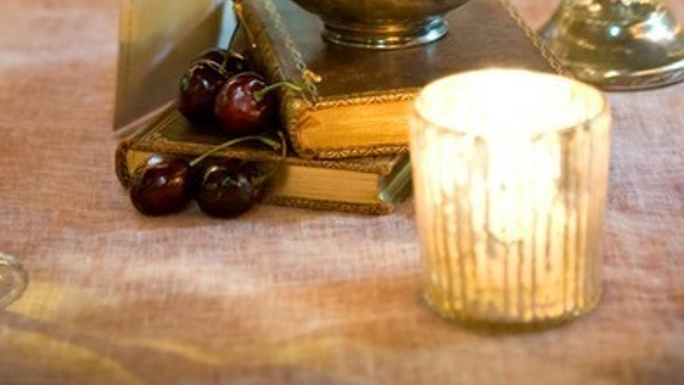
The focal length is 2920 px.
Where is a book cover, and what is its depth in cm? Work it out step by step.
Pixel: (375, 77)
Opposite edges: (270, 81), (546, 49)
Apparent size = sqrt((546 - 270)^2 + (81 - 49)^2) = 278 px
Real size ≈ 11.2 cm
Distance = focal length * real size / apparent size = 2920 * 11.2 / 278 = 117.6 cm
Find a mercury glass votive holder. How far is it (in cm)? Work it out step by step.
Pixel: (509, 196)
Opposite edges: (508, 69), (513, 328)
Apparent size = sqrt((513 - 508)^2 + (328 - 69)^2) = 259 px
Real size ≈ 9.1 cm
Distance = focal length * real size / apparent size = 2920 * 9.1 / 259 = 102.6 cm
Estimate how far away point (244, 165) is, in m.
1.141
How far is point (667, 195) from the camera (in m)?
1.143
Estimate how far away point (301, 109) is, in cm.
114.1
